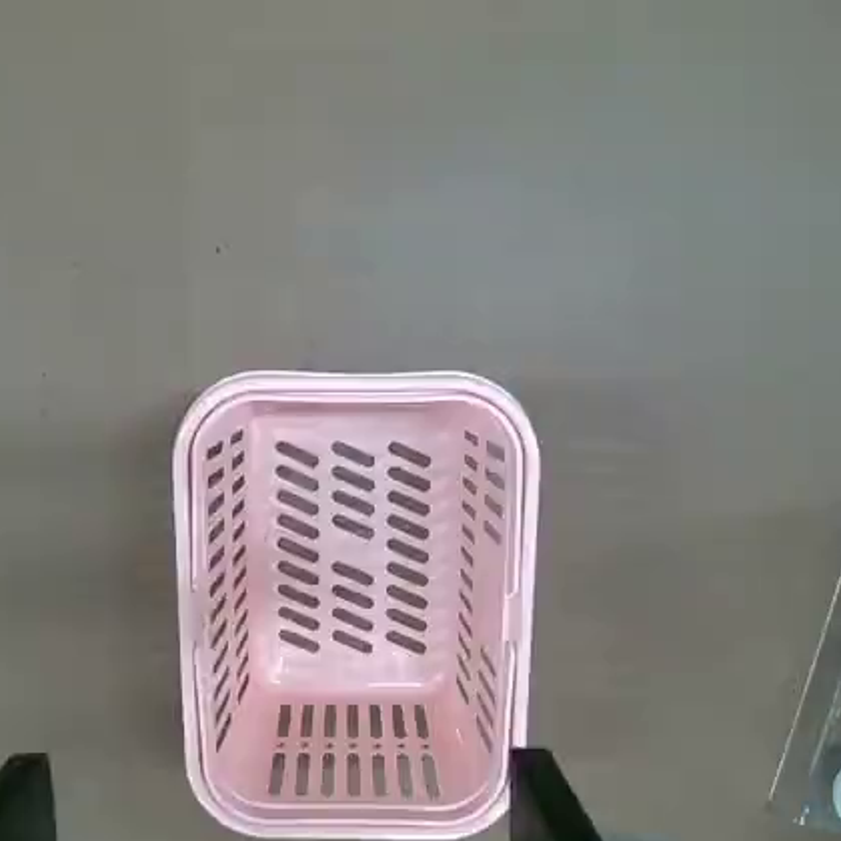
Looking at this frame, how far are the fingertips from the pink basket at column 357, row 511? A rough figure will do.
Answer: 425 millimeters
